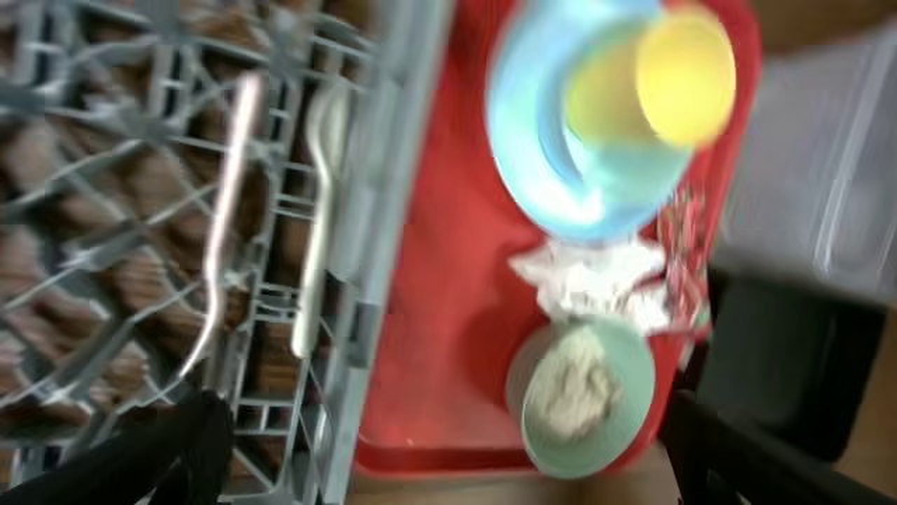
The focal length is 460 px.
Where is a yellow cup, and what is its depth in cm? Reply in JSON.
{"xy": [649, 91], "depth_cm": 25.0}
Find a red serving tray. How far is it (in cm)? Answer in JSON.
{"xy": [437, 432], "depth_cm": 33.6}
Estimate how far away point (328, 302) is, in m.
0.265
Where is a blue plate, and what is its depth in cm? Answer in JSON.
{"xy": [586, 208], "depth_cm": 33.9}
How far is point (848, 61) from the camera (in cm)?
32.6
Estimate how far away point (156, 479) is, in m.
0.073
